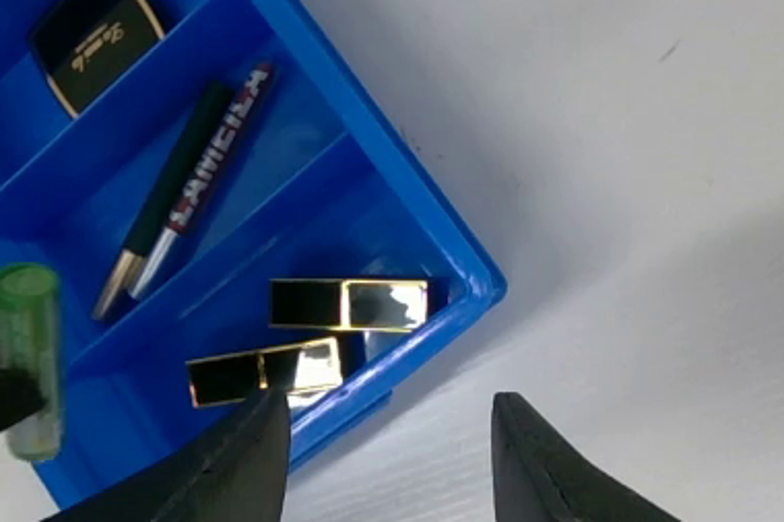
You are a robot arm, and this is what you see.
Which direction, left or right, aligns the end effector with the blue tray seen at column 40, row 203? left
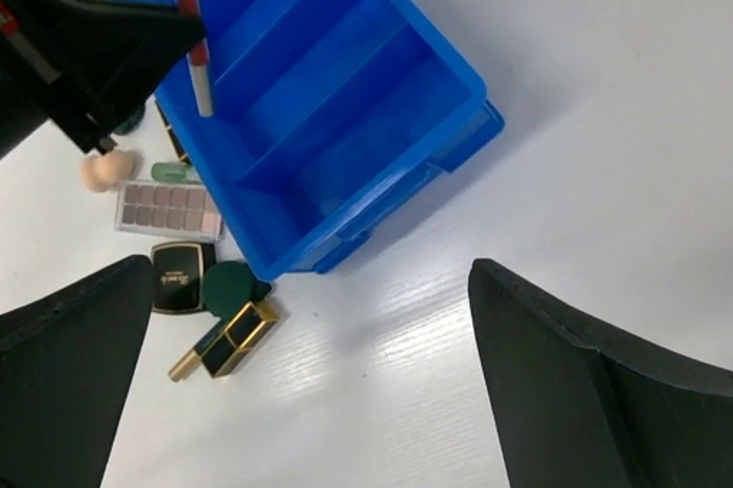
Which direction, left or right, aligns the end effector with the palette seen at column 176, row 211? left
